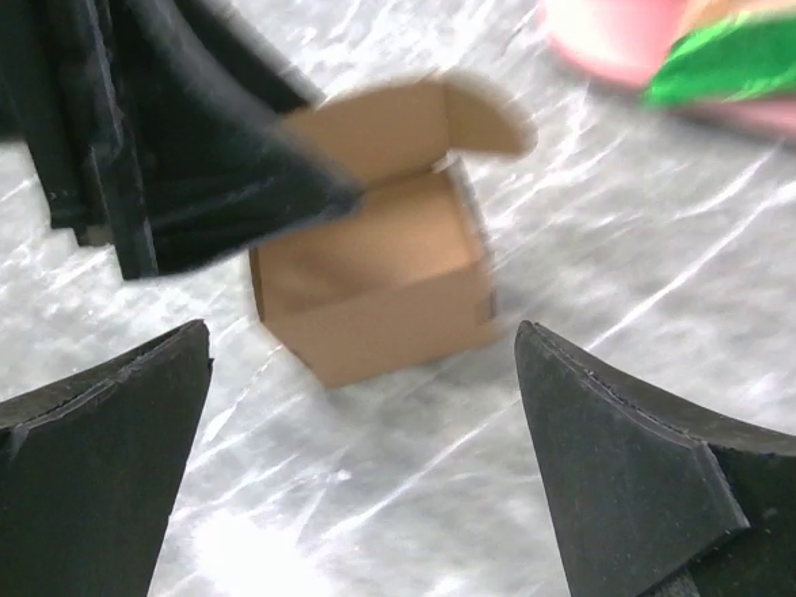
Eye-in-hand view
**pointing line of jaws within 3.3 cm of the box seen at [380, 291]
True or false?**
false

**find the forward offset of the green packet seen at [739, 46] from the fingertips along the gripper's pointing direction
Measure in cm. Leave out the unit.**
22.1

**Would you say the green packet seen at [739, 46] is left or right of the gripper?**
right

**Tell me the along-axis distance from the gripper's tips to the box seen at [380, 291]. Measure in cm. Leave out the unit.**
6.7

